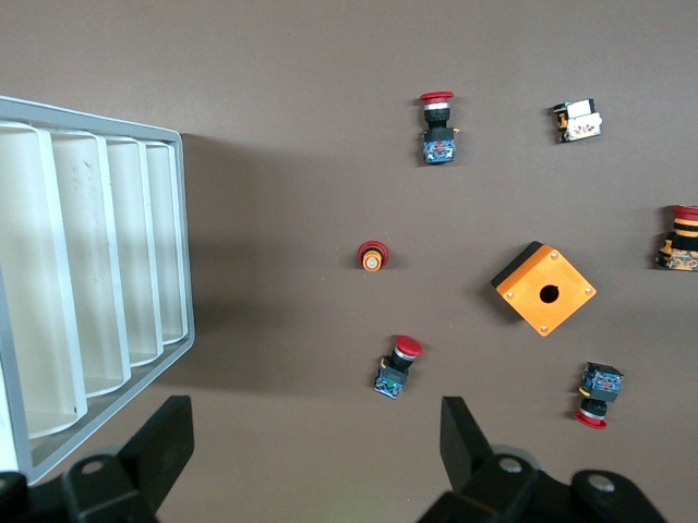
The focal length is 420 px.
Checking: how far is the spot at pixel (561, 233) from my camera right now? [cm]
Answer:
51.6 cm
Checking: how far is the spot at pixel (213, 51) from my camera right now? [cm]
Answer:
50.3 cm
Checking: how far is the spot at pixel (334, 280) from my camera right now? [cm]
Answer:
55.3 cm
